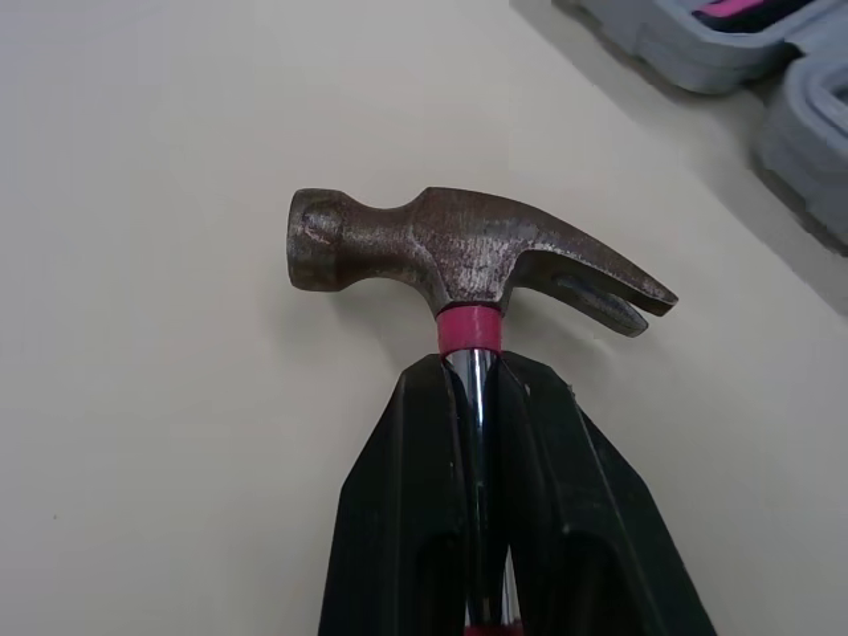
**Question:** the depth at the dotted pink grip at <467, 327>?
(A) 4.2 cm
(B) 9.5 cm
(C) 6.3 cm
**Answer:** B

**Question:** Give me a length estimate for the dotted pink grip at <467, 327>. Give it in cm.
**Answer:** 1.1 cm.

